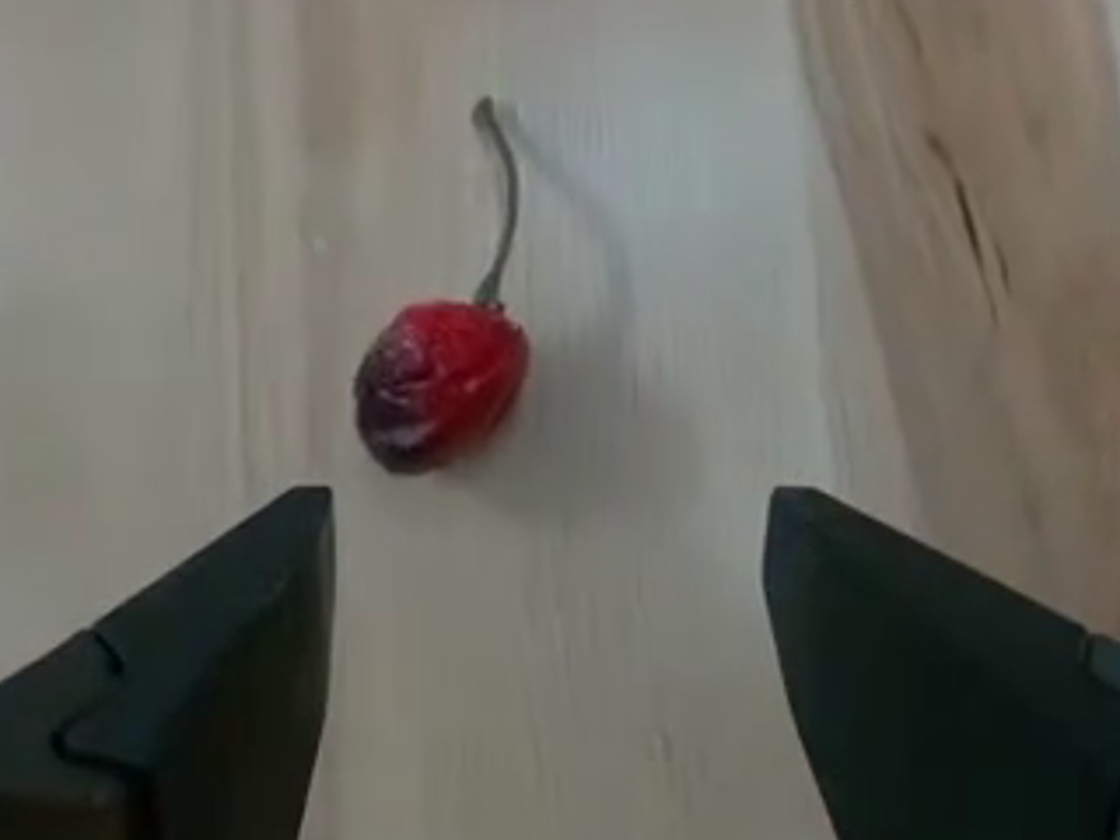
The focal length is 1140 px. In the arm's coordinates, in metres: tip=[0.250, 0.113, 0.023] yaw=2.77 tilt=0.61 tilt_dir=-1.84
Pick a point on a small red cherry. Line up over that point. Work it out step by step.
Small red cherry: pixel (442, 383)
Where the gripper would land: (571, 571)
Error right in the image: about -0.015 m
Error up in the image: about 0.021 m
Image right, in the arm's axes = (cos(yaw), sin(yaw)) = (cos(2.77), sin(2.77)) = (-0.932, 0.363)
Image up, in the arm's axes = (-sin(yaw), cos(yaw)) = (-0.363, -0.932)
Move = error right * image right + error up * image up = -0.015 * (-0.932, 0.363) + 0.021 * (-0.363, -0.932) = (0.006, -0.025) m
Target = tip + move = (0.250, 0.113) + (0.006, -0.025) = (0.256, 0.088) m
Distance to move = sqrt(0.006^2 + (-0.025)^2) = 0.026 m
Lined up already (within 0.02 m)? 0.026 >= 0.02, so no
